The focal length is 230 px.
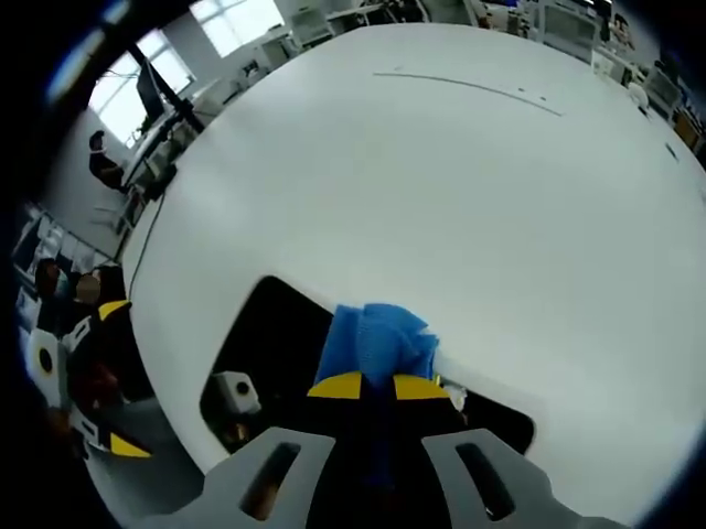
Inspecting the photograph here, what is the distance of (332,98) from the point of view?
28.3 centimetres

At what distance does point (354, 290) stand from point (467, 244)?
0.09 m

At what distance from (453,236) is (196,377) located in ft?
0.88

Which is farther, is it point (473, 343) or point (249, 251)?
point (249, 251)

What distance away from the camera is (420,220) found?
168mm

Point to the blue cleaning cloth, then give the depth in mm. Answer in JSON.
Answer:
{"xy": [377, 343], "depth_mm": 110}

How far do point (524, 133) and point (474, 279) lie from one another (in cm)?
18.7

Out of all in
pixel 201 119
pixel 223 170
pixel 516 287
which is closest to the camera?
pixel 516 287

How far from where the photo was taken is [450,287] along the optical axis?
14.5 cm

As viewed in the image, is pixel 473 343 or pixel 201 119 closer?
pixel 473 343

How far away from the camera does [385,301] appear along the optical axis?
0.502ft

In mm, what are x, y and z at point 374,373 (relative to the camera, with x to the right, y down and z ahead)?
(4, 50, 103)

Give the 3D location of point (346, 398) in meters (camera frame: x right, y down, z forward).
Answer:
(-0.008, 0.050, 0.080)

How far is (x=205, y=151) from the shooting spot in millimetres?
355

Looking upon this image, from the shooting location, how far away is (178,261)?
238mm

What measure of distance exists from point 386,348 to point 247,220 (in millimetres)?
197

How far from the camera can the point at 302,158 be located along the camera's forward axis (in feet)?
0.77

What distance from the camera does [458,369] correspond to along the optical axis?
0.410 ft
